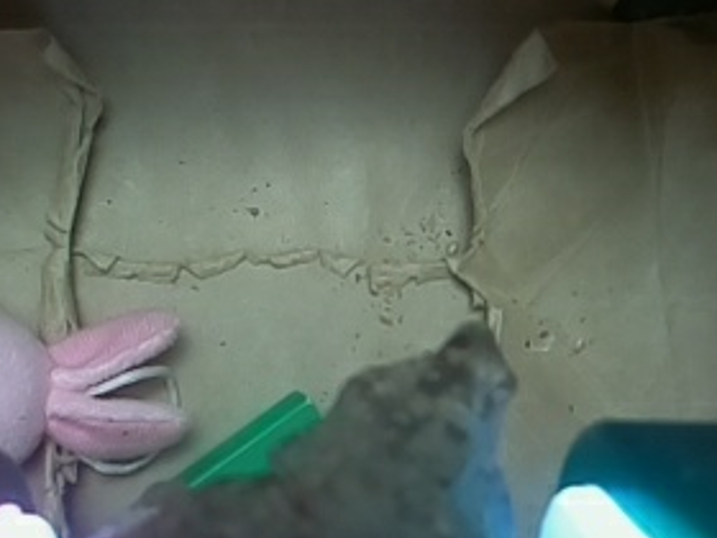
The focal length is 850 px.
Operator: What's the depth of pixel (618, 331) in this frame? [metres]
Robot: 0.238 metres
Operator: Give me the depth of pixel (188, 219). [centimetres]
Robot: 21.5 centimetres
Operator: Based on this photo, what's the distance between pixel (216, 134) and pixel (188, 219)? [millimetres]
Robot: 24 millimetres
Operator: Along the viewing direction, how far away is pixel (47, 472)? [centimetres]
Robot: 19.0 centimetres
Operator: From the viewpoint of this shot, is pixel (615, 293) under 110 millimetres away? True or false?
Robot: false
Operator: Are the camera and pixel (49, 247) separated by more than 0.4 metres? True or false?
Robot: false
